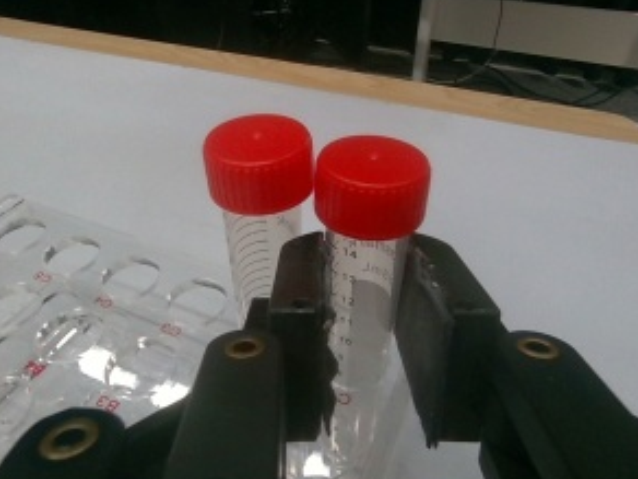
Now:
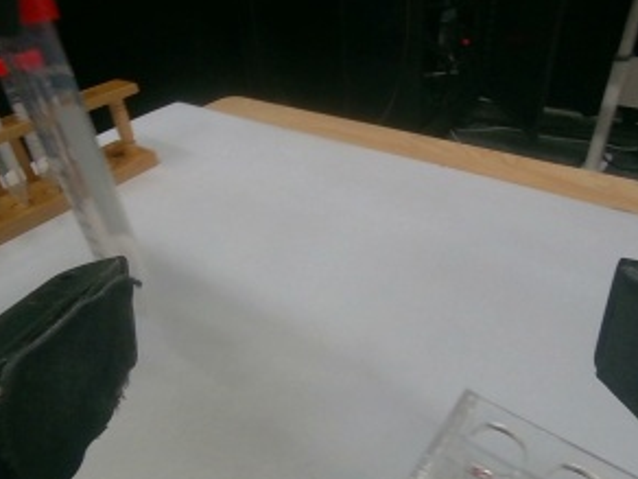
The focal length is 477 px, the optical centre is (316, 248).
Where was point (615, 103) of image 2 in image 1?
[427, 38]
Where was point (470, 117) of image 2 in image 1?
[310, 58]
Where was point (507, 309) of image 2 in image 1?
[198, 176]
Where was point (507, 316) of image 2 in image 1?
[195, 181]
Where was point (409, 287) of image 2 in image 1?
[109, 168]
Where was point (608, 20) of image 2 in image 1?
out of view
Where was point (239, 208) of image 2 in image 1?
out of view
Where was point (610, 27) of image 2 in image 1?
out of view
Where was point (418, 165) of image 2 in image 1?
[161, 67]
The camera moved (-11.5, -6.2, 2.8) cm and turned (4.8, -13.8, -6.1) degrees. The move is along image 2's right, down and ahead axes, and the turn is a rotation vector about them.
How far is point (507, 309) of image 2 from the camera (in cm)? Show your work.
Match in image 1: (198, 176)
Lens distortion: small
With the camera's turn undone = (198, 176) rotated by (-4.8, 13.8, 6.1) degrees = (321, 212)
Shift in x = 321 − 507 = -186 px
Pixels from centre = 321 − 316 = 5 px
Depth = (focal length × move right − pixels from centre × move ahead) ÷ shift = (477 × (-11.5) − 5 × 2.8) ÷ (-186) = (-5485.5 − 14) ÷ (-186) = -5499.5 ÷ (-186) = 29.6 cm
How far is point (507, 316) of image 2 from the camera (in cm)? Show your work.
Match in image 1: (195, 181)
Lens distortion: small
With the camera's turn undone = (195, 181) rotated by (-4.8, 13.8, 6.1) degrees = (318, 217)
Shift in x = 318 − 507 = -189 px
Pixels from centre = 318 − 316 = 2 px
Depth = (focal length × move right − pixels from centre × move ahead) ÷ shift = (477 × (-11.5) − 2 × 2.8) ÷ (-189) = (-5485.5 − 5.6) ÷ (-189) = -5491.1 ÷ (-189) = 29.1 cm
